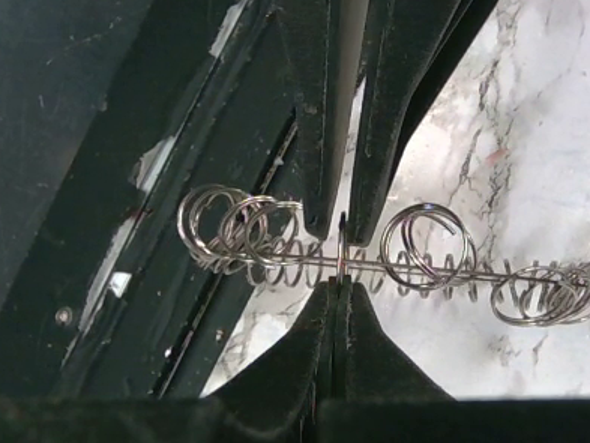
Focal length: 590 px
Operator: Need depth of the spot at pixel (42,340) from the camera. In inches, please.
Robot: Around 15.7 in.
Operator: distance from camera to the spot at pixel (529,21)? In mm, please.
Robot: Around 319 mm.
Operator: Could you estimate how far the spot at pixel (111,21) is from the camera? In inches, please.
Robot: Around 16.1 in.
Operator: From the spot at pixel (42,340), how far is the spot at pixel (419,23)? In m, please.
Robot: Around 0.364 m.
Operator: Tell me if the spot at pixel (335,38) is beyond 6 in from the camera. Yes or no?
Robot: No.
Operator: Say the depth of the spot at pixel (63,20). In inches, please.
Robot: Around 16.6 in.
